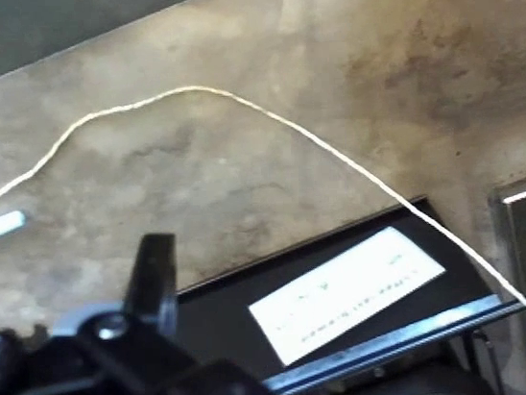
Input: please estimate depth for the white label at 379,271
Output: 38.0 centimeters.
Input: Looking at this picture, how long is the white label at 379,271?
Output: 9.5 centimeters.
